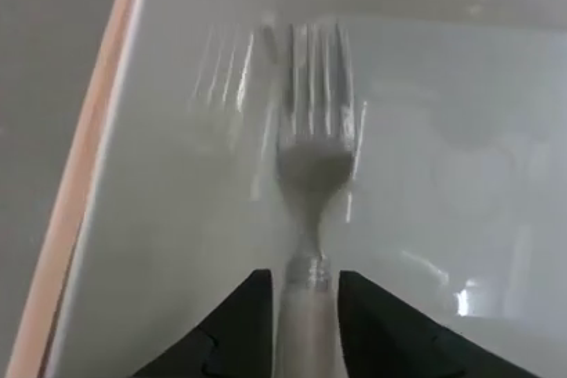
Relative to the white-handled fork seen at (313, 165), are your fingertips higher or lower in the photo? lower
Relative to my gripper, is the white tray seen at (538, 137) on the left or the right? right
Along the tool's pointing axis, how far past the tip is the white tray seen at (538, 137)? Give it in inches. 1.0 in
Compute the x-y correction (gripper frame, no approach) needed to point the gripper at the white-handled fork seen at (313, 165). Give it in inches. right 0.1 in and up 1.0 in
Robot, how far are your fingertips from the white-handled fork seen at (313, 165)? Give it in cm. 3.4 cm
